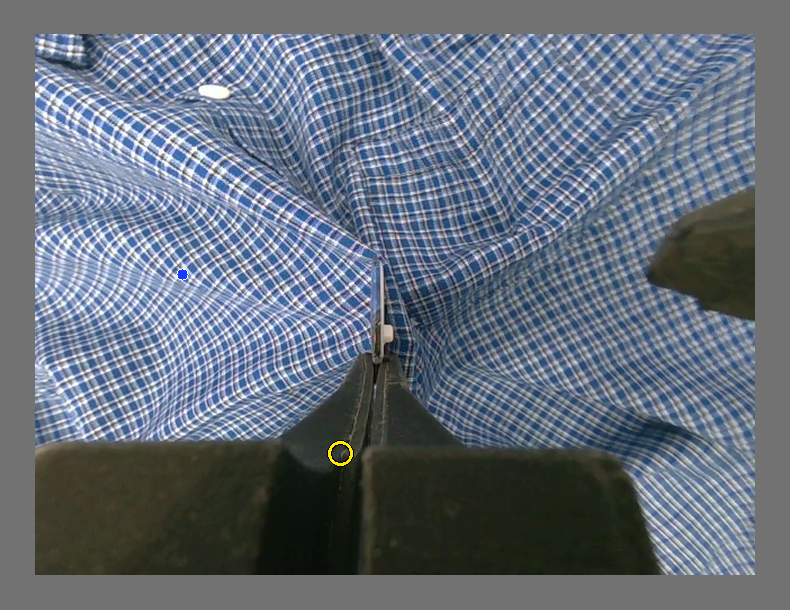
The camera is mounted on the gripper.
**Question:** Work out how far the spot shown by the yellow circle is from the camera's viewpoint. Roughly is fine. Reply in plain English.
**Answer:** The picture puts the spot shown by the yellow circle at a depth of 7 cm.

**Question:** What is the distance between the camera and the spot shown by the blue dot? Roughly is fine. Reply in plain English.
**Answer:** In camera coordinates, the spot shown by the blue dot has a depth of 21 cm.

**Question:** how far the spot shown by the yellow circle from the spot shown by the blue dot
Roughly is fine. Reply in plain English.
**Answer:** In the real scene, the spot shown by the yellow circle and the spot shown by the blue dot are separated by 17 cm, point to point.

